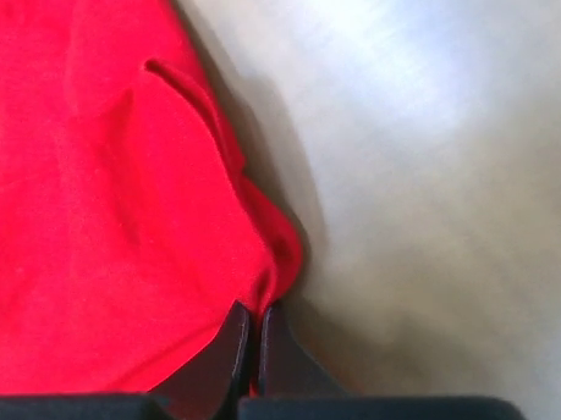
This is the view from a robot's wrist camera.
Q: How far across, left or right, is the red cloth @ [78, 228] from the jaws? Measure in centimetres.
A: 6.5 left
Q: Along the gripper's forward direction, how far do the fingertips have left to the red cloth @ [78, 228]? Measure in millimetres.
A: 34
